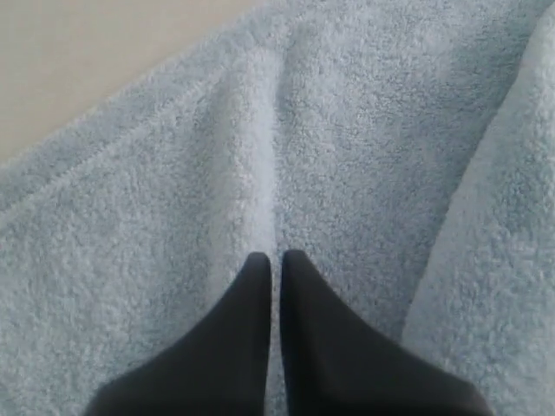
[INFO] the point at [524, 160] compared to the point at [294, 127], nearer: The point at [524, 160].
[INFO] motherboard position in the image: No motherboard in view.
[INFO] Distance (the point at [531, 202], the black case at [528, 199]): No black case visible.
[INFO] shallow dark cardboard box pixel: Not in frame.
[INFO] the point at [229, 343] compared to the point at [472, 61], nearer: The point at [229, 343].
